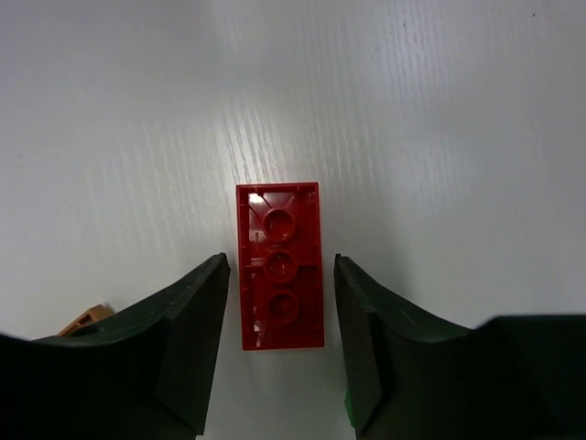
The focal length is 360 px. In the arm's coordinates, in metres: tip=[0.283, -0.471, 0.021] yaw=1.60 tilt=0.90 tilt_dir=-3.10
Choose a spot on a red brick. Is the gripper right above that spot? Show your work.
Red brick: pixel (280, 302)
Where the gripper would land: (280, 265)
Error right in the image ≈ 0.001 m
Error up in the image ≈ -0.013 m
Image right, in the arm's axes = (cos(yaw), sin(yaw)) = (cos(1.60), sin(1.60)) = (-0.029, 1.000)
Image up, in the arm's axes = (-sin(yaw), cos(yaw)) = (-1.000, -0.029)
Move = error right * image right + error up * image up = 0.001 * (-0.029, 1.000) + (-0.013) * (-1.000, -0.029) = (0.013, 0.001) m
Goal = tip + move = (0.283, -0.471) + (0.013, 0.001) = (0.296, -0.470) m
Distance to move = sqrt(0.013^2 + 0.001^2) = 0.013 m
Lined up (within 0.02 m)? 0.013 < 0.02, so yes
